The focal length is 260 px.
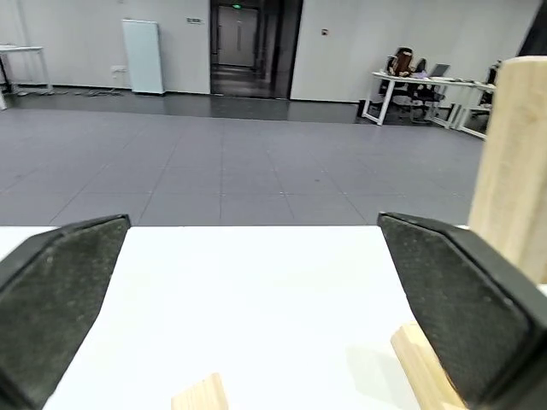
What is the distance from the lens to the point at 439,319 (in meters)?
0.067

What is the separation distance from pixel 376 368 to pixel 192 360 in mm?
146

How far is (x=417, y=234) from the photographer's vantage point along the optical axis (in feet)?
0.238

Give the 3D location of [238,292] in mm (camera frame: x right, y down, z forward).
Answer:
(-33, 78, 261)

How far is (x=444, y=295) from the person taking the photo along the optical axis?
6.4cm

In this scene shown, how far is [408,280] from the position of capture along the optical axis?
0.257ft

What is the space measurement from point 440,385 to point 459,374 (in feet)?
0.546

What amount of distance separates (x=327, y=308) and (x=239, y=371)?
100 millimetres

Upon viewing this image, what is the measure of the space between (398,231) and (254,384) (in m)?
0.171

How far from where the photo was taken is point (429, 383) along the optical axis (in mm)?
186

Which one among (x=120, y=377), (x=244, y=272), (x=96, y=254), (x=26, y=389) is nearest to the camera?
(x=26, y=389)

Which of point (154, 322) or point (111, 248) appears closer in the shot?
point (111, 248)

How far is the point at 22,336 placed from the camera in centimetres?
5.4

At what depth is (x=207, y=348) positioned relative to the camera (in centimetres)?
21.1

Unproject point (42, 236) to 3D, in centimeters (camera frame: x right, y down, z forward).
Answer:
(-5.7, 0.5, 6.4)

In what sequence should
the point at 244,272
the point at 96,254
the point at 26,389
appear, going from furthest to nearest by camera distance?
the point at 244,272 → the point at 96,254 → the point at 26,389

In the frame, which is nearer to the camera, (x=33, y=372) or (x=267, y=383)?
(x=33, y=372)

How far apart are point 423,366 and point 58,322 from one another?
0.228 m

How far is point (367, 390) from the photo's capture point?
0.635 ft

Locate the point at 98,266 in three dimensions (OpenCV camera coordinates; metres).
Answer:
(-0.053, 0.015, 0.079)

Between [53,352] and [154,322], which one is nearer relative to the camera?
[53,352]

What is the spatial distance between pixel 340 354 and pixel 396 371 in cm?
4.4

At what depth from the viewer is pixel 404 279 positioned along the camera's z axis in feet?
0.263
